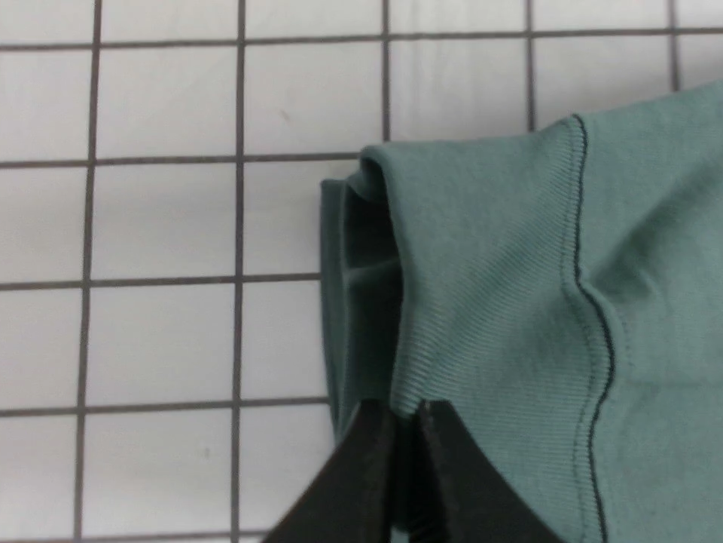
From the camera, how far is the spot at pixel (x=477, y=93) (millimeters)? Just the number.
238
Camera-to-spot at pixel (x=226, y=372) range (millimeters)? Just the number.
228
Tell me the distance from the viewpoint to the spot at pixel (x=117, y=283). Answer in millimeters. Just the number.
233
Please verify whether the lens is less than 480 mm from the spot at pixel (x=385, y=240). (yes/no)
yes
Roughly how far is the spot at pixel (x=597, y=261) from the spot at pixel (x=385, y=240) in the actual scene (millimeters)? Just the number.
70
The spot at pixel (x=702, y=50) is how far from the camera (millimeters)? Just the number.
235
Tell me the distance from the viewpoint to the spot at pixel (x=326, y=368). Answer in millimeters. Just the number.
226
